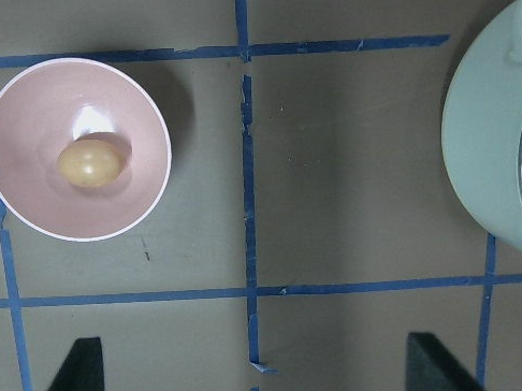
(1) How much space is there between your fingertips and the egg? Reply in plain English.
Solution: Right now, the egg is 299 millimetres from the gripper tips.
(2) How much space is there between your fingertips and the bowl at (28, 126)? Reply in plain English.
Solution: Right now, the bowl is 337 millimetres from the gripper tips.
